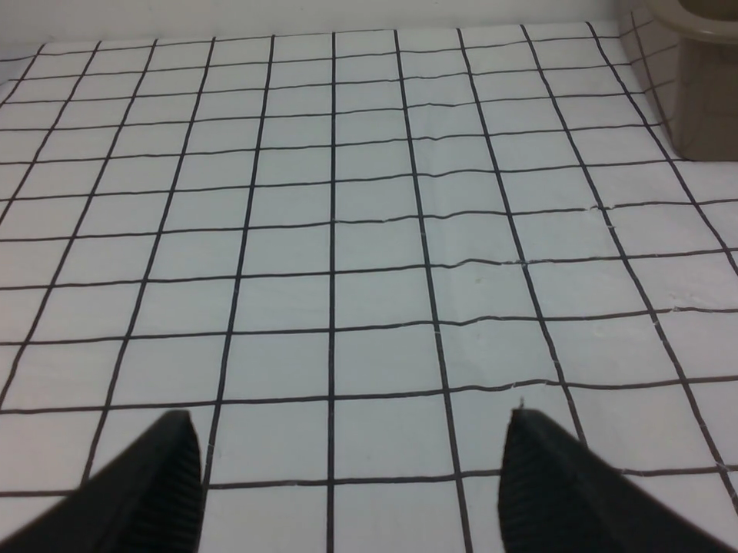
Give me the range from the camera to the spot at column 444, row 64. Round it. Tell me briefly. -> The distance from the camera to the spot at column 444, row 64 is 51 centimeters.
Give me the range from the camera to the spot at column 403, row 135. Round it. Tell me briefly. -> The distance from the camera to the spot at column 403, row 135 is 44 centimeters.
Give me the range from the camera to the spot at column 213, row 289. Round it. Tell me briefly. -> The distance from the camera to the spot at column 213, row 289 is 34 centimeters.
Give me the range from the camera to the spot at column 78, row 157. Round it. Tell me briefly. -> The distance from the camera to the spot at column 78, row 157 is 44 centimeters.
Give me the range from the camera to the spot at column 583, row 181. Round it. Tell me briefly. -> The distance from the camera to the spot at column 583, row 181 is 40 centimeters.
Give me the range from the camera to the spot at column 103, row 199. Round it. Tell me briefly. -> The distance from the camera to the spot at column 103, row 199 is 40 centimeters.
